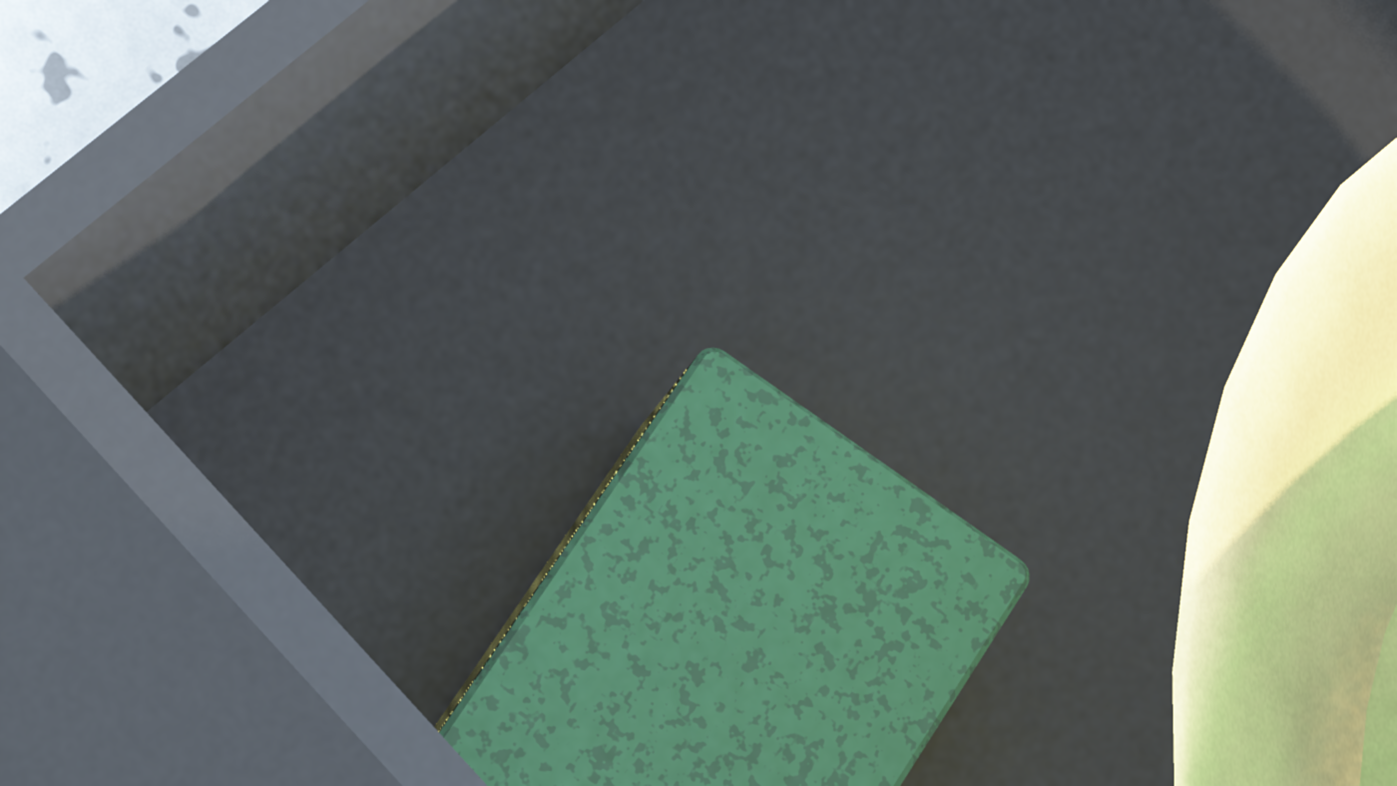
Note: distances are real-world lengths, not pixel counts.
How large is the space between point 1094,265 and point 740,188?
0.203 feet

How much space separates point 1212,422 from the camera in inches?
33.96

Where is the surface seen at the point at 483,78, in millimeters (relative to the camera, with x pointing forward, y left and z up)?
(795, 33, 49)

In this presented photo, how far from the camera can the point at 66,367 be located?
2.093 ft

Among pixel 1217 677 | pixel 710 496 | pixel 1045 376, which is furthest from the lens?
pixel 1045 376

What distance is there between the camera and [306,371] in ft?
2.705

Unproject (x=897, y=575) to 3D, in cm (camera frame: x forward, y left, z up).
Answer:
(79.6, -3.1, -2.8)

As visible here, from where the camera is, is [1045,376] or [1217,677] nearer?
[1217,677]

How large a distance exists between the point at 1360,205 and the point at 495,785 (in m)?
0.160

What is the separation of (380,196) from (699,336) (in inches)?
2.42

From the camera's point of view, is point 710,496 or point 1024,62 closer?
point 710,496

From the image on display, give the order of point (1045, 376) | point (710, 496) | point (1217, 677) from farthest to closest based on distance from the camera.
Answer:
point (1045, 376), point (710, 496), point (1217, 677)

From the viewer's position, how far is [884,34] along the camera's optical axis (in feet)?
2.853

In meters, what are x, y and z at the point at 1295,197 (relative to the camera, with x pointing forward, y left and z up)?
(0.880, -0.102, 0.033)

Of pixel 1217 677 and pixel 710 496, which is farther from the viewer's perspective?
pixel 710 496

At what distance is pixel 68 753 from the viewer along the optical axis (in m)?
0.729

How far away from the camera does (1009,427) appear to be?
853 mm

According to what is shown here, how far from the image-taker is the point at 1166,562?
853 mm

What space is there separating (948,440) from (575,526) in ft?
0.241

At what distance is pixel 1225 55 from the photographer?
885 millimetres

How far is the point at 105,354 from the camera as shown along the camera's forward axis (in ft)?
2.420

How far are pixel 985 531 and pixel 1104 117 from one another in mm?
78

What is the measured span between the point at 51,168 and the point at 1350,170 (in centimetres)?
22.3
